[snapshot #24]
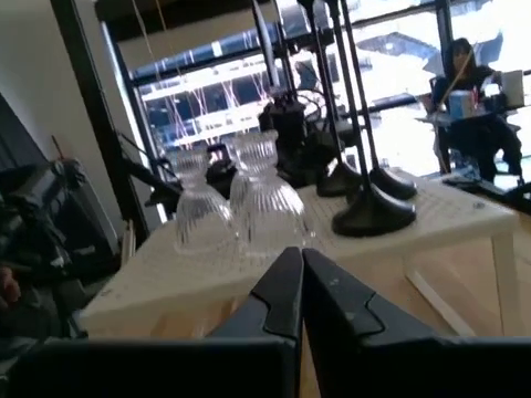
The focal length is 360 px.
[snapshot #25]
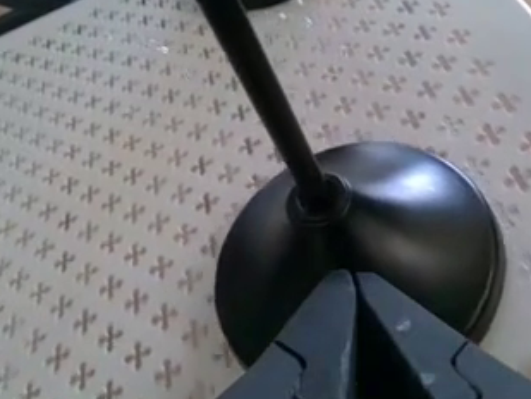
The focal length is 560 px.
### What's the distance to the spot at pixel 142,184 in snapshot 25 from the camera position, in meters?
0.18

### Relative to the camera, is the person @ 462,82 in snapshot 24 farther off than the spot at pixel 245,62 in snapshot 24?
Nope

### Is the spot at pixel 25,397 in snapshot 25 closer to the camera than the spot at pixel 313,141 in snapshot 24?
Yep

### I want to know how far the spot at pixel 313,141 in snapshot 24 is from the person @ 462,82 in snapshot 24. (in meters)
2.38

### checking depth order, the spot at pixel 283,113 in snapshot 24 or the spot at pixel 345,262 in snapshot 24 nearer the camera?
spot at pixel 345,262 in snapshot 24

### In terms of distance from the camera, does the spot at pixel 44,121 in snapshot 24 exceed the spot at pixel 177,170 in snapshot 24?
Yep

